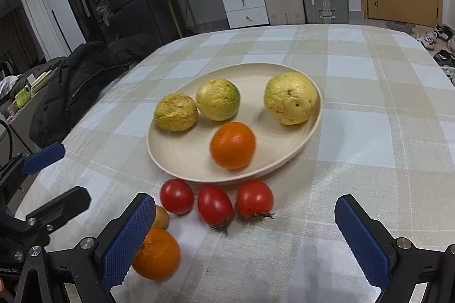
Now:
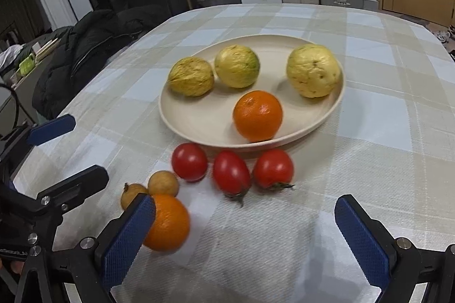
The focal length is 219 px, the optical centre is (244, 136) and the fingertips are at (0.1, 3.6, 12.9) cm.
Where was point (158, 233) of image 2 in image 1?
[151, 262]
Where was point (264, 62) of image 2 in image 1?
[245, 93]
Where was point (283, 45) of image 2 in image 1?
[265, 73]
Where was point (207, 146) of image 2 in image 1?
[190, 181]
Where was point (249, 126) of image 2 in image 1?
[226, 160]
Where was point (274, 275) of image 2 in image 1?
[262, 299]
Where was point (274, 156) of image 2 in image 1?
[253, 187]
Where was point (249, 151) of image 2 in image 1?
[231, 184]
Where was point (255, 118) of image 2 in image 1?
[229, 152]
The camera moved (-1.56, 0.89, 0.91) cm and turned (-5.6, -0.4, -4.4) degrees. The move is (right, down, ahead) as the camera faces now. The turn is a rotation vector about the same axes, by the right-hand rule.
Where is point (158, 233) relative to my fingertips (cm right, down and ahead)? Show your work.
Match in image 1: (151, 262)
Lens distortion: too large to triangulate
Depth ≈ 11.9 cm
Right of the camera ≈ -5.4 cm
Down from the camera ≈ 6.0 cm
From the fingertips = (right, down, depth) - fingertips = (-5.4, 6.0, 11.9) - (0.1, 3.6, 12.9) = (-5.5, 2.4, -1.0) cm
If I closed now, would that point be between the fingertips? no
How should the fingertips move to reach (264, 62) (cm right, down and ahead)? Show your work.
Match in image 1: (245, 93)
Lens distortion: too large to triangulate
Depth ≈ 26.6 cm
Right of the camera ≈ 2.5 cm
Down from the camera ≈ -9.4 cm
From the fingertips = (right, down, depth) - fingertips = (2.5, -9.4, 26.6) - (0.1, 3.6, 12.9) = (2.4, -13.0, 13.7) cm
If I closed now, would that point be between the fingertips? no
